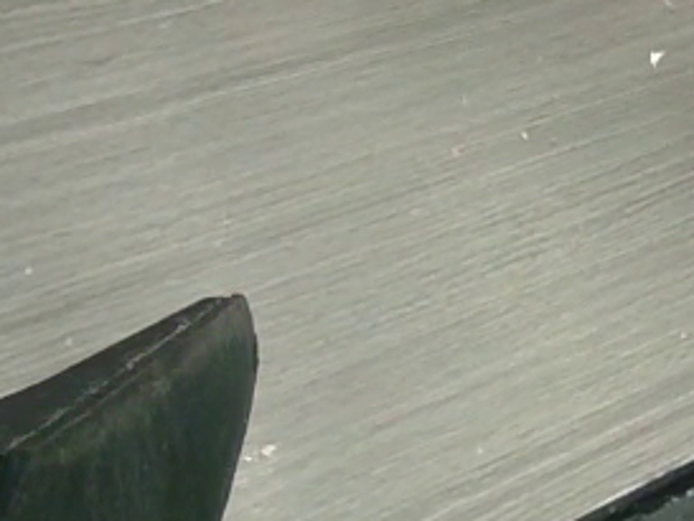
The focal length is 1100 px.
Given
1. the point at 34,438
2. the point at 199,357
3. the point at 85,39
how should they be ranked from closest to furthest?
the point at 34,438
the point at 199,357
the point at 85,39

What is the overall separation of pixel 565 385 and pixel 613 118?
4.99 inches

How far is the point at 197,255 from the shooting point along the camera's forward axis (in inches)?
17.82

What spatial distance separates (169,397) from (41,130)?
331 millimetres

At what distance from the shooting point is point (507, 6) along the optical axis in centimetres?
49.0

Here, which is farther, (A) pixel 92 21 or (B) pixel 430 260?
(B) pixel 430 260

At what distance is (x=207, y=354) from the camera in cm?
13.8

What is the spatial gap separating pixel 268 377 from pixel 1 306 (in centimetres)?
10.1

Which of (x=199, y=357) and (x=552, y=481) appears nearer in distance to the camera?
(x=199, y=357)

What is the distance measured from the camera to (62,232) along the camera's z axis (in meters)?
0.440

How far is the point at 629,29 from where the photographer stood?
0.508 meters

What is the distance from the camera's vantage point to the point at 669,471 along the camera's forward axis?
51.2 centimetres

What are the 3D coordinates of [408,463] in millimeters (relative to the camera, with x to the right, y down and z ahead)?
(28, 85, 475)

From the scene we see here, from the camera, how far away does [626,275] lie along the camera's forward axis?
0.505 metres

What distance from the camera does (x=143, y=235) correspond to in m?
0.448

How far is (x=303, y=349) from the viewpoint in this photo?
18.27 inches

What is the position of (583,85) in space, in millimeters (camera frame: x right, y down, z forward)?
(110, -82, 500)

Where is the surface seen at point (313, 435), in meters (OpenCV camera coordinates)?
(-0.011, 0.070, 0.464)

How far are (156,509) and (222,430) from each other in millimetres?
22

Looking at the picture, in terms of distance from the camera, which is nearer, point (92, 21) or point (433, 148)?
point (92, 21)

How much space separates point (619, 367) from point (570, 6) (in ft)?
0.560

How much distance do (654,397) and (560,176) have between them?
0.376 feet

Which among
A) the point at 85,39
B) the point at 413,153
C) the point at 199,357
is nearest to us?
the point at 199,357
